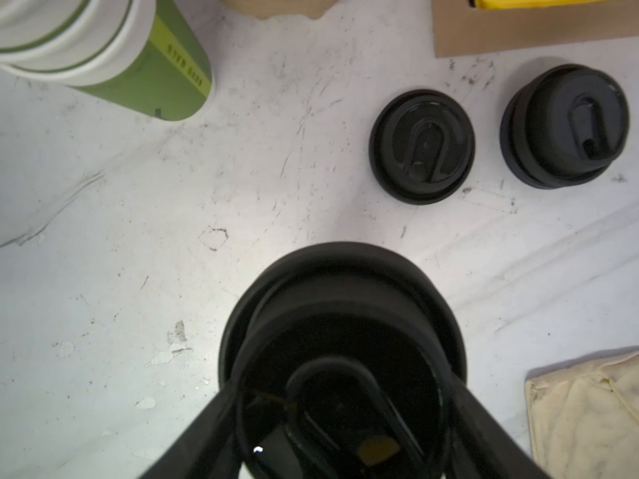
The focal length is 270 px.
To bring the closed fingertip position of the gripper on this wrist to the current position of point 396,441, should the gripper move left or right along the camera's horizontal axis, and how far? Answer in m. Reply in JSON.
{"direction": "right", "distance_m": 0.019}

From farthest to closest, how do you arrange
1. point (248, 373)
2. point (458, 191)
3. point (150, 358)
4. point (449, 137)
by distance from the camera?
point (150, 358), point (458, 191), point (449, 137), point (248, 373)

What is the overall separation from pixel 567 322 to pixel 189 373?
347 mm

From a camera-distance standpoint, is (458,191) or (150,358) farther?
(150,358)

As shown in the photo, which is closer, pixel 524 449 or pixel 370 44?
pixel 370 44

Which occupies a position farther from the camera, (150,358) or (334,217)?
(150,358)

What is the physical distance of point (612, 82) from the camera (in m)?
0.18

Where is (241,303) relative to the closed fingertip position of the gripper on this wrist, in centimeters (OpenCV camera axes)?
(-3.4, -2.7, 0.4)

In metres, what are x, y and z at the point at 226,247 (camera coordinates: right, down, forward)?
(-0.081, 0.006, 0.244)

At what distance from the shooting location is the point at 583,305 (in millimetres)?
229

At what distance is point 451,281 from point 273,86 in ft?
0.73

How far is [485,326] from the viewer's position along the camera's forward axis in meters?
0.24

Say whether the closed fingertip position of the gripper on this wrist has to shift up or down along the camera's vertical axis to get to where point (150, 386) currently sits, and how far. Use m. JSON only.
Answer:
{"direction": "down", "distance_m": 0.077}

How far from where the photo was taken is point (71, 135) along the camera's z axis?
0.24 meters

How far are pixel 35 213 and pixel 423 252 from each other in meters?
0.34

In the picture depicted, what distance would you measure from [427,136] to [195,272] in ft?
0.74

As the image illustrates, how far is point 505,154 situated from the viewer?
0.22 m

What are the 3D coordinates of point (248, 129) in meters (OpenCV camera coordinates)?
(-0.060, -0.089, 0.234)

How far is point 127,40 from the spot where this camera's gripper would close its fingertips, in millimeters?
167

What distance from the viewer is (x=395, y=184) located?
22.2 cm

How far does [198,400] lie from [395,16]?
0.36 m

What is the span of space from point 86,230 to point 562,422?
454 mm

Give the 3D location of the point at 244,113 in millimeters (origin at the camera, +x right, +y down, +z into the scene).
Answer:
(-63, -101, 233)

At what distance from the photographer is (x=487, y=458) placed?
59mm

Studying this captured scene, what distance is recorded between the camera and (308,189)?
235 millimetres

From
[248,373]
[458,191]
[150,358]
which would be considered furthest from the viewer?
[150,358]

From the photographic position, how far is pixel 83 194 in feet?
0.81
